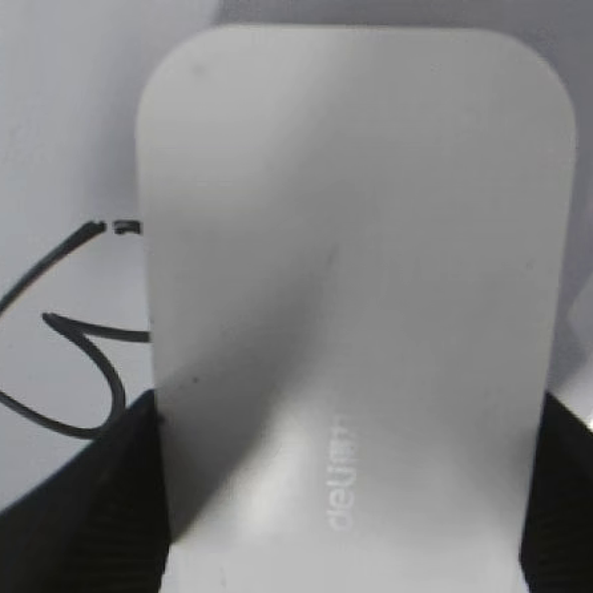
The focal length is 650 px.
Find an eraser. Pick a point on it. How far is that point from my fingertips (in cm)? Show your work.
Where the fingertips would meet: at (342, 431), depth ≈ 12.1 cm
Eraser: at (354, 305), depth ≈ 10.2 cm
Forward = object depth - fingertip depth = 10.2 - 12.1 = -1.9 cm
Right of the fingertips ≈ 0.2 cm
Down from the fingertips ≈ -2.4 cm
Total distance = √(forward² + right² + down²) = √((-1.9)² + 0.2² + (-2.4)²) = 3.1 cm
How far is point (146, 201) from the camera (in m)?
0.099
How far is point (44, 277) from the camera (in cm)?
13.4
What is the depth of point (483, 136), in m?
0.092
